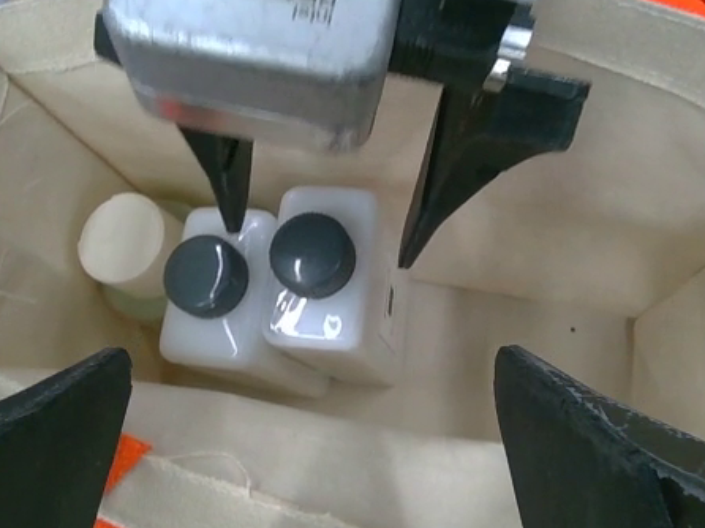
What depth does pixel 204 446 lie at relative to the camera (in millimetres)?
214

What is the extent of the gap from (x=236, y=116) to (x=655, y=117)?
0.584 ft

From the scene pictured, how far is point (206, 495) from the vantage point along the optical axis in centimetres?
19.7

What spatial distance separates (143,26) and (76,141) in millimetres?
238

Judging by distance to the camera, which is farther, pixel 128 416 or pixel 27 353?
pixel 27 353

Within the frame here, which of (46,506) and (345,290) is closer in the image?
(46,506)

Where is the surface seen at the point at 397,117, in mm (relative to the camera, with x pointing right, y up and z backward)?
(20, 67, -281)

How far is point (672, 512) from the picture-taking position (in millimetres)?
72

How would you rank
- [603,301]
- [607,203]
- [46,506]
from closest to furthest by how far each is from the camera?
[46,506] < [607,203] < [603,301]

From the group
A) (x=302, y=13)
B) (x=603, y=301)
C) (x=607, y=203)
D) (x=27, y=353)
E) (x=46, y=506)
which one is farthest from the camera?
(x=603, y=301)

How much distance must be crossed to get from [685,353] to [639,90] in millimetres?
156

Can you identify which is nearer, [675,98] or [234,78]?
[234,78]

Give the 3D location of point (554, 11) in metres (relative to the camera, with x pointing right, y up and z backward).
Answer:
(0.067, 0.084, -0.205)

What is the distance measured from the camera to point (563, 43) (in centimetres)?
21.3

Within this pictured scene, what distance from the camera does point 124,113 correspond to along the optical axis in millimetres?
268

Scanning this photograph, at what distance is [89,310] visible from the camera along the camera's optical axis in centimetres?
30.5

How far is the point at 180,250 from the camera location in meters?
0.266

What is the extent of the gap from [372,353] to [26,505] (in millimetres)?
201

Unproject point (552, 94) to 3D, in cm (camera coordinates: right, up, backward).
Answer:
(4.6, 3.9, -14.3)

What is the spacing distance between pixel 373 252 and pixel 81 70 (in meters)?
0.141

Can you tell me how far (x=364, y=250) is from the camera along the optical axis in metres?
0.268

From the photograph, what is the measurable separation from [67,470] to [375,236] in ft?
0.593

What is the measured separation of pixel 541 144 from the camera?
148 millimetres
